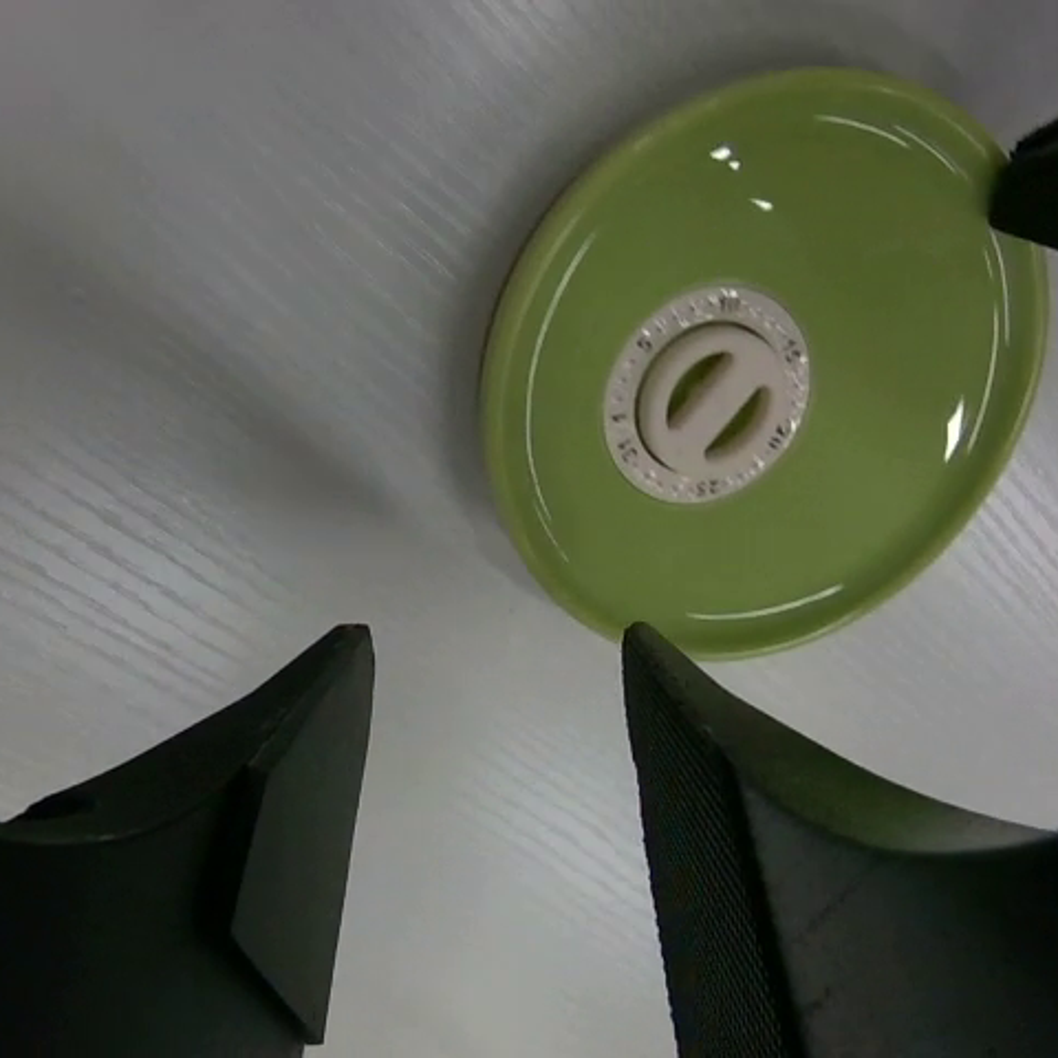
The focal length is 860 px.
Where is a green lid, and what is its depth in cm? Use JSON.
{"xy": [770, 331], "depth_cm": 16.2}
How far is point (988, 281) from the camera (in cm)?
16.4
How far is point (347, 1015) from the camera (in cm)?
22.9
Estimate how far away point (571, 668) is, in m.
0.194
